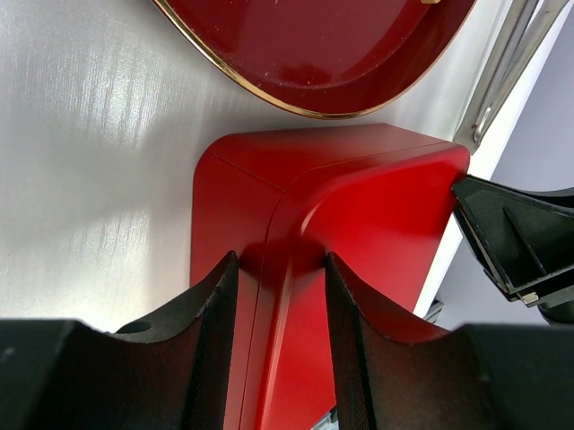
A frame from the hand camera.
How much more distant from the viewpoint is the surface at x=502, y=236 than the surface at x=299, y=287? Roughly is fine.
9 cm
Distance from camera to the surface at x=424, y=219 minus distance to the surface at x=171, y=416: what is it? Roughly is fine.
16 cm
What's the distance to the surface at x=227, y=149 from the camera position? Roughly is fine.
15 cm
